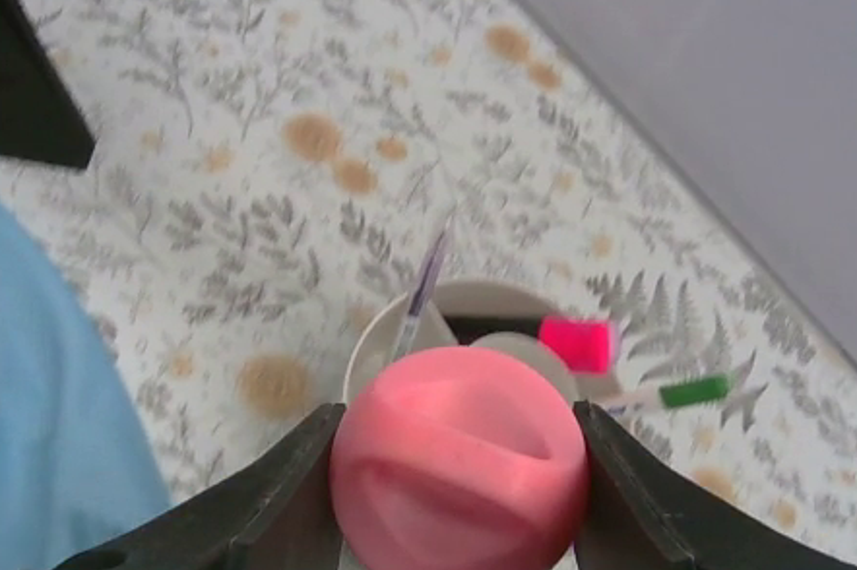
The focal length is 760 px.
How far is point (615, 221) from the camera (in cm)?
57.6
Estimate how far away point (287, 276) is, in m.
0.466
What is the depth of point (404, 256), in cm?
50.0
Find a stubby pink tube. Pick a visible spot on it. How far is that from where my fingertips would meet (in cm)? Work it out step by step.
Where the fingertips would meet: at (460, 422), depth ≈ 14.9 cm
Stubby pink tube: at (462, 475), depth ≈ 12.1 cm
Forward = object depth − fingertip depth = 12.1 − 14.9 = -2.8 cm
Right of the fingertips ≈ 0.1 cm
Down from the fingertips ≈ 0.5 cm
Straight-line distance = √(forward² + right² + down²) = √((-2.8)² + 0.1² + 0.5²) = 2.8 cm
